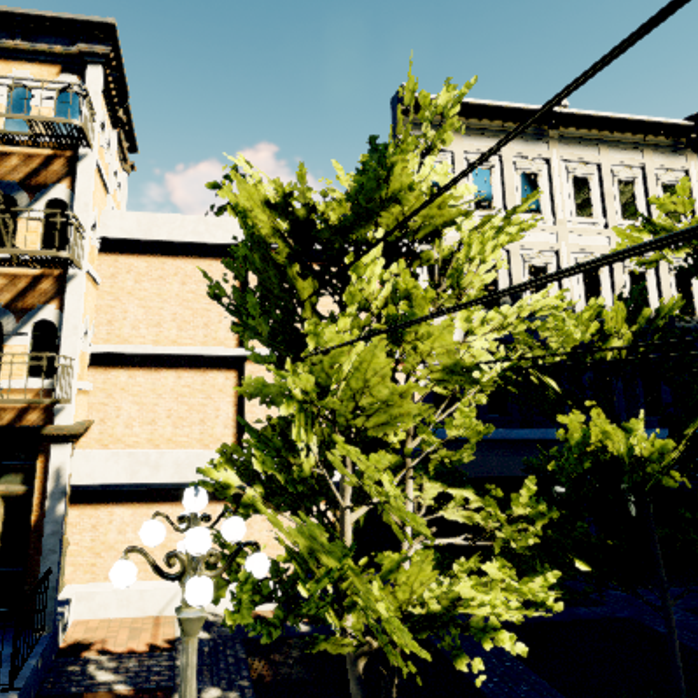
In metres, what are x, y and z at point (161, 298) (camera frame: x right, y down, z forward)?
(-4.65, -1.28, 13.34)

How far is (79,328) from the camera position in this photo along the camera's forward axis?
410 inches

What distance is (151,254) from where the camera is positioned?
1334 centimetres

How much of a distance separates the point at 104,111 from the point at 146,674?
11.6m

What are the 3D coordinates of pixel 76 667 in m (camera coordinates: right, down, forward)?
(-4.73, 5.40, 9.91)

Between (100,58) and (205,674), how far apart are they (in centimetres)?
1196

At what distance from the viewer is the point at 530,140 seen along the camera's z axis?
1775 cm

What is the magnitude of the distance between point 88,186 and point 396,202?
747 centimetres

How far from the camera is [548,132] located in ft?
58.5

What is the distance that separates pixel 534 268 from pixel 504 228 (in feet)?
34.5

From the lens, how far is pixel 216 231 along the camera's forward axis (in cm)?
1356

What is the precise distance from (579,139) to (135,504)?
16.9 m

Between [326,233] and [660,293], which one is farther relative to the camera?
[660,293]

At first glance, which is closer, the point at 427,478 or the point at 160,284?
the point at 427,478

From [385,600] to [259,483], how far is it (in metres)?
2.07

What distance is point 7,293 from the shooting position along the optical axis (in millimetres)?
10154

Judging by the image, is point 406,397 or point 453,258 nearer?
point 406,397

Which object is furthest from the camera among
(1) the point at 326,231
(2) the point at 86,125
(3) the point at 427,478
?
(2) the point at 86,125

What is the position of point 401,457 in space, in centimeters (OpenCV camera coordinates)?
(60, 128, 724)

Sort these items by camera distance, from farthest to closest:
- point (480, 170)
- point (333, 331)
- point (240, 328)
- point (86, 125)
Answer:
point (480, 170) → point (86, 125) → point (240, 328) → point (333, 331)

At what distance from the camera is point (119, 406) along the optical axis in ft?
42.4

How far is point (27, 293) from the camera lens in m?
10.3

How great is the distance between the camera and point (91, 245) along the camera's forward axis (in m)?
12.3
